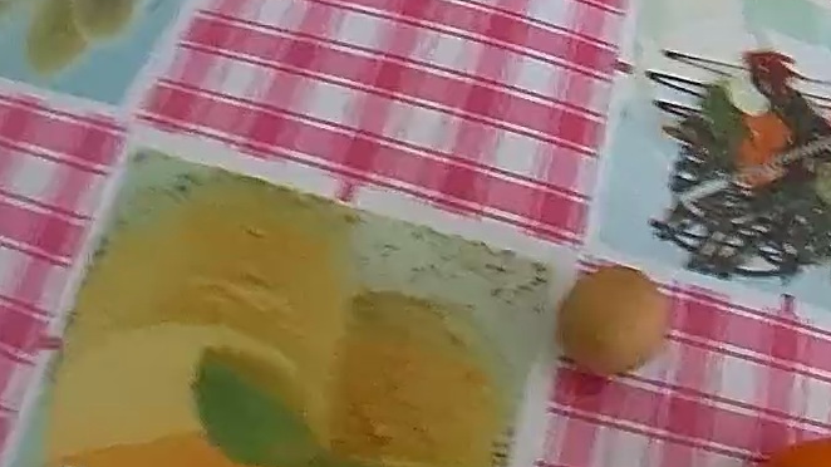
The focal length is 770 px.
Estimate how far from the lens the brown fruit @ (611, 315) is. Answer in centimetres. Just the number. 17
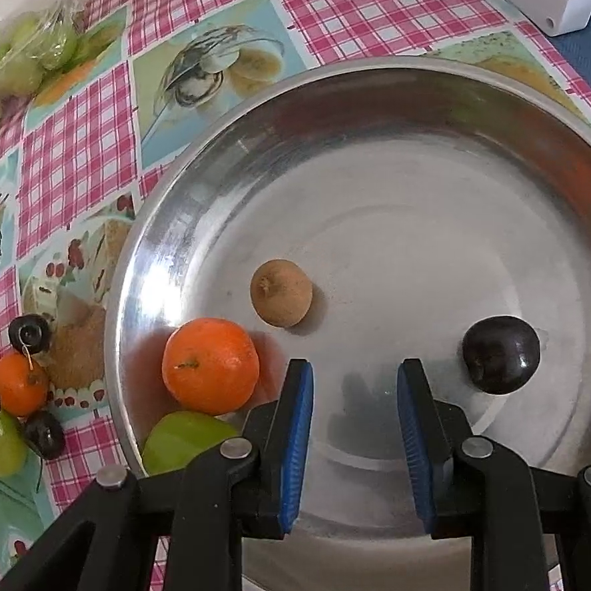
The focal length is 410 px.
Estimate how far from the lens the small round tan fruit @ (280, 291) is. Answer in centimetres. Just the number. 16
